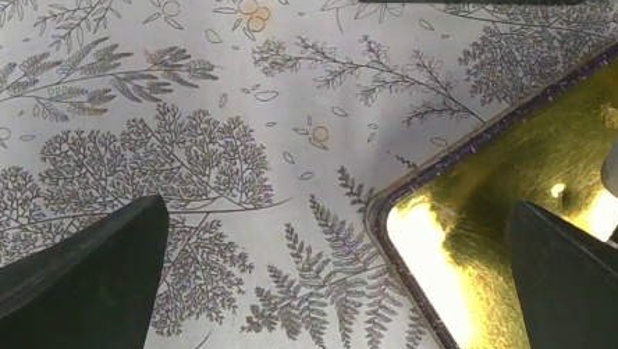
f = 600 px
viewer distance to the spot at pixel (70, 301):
10.1 centimetres
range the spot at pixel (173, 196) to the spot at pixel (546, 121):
18.7 centimetres
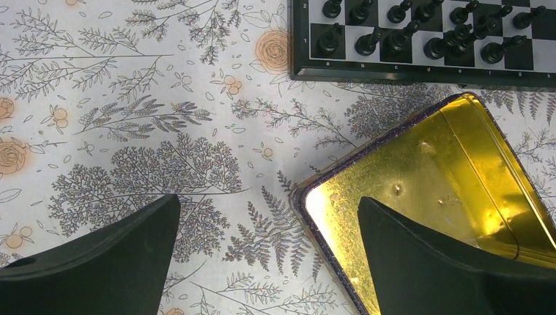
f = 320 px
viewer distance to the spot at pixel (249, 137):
27.7 centimetres
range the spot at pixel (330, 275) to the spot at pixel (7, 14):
35.0 centimetres
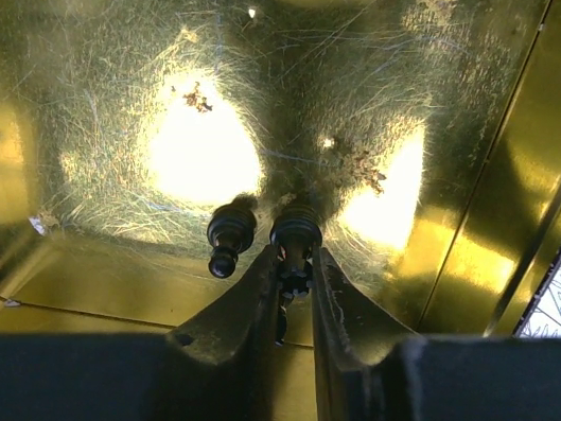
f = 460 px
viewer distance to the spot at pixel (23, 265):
17.5 centimetres
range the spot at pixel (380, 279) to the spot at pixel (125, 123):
10.2 centimetres
